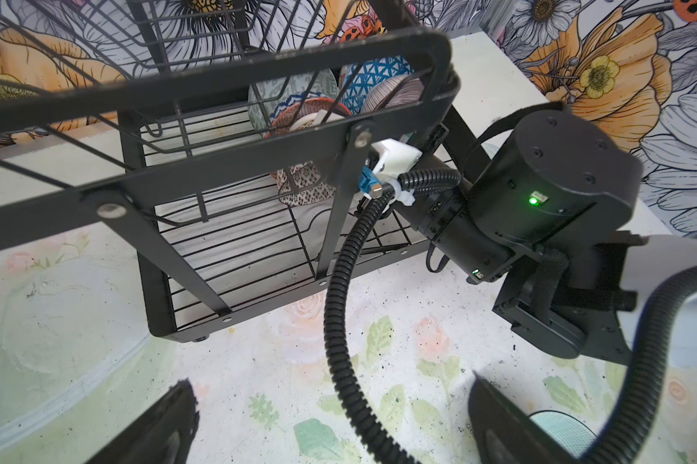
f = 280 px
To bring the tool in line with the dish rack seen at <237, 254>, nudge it left.
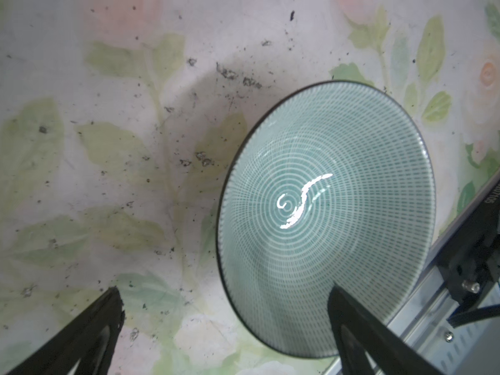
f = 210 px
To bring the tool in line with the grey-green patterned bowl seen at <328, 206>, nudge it right.
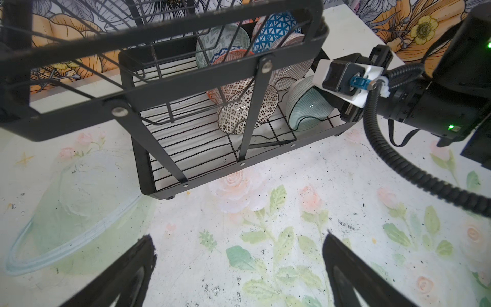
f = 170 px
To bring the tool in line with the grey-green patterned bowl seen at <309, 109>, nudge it right.
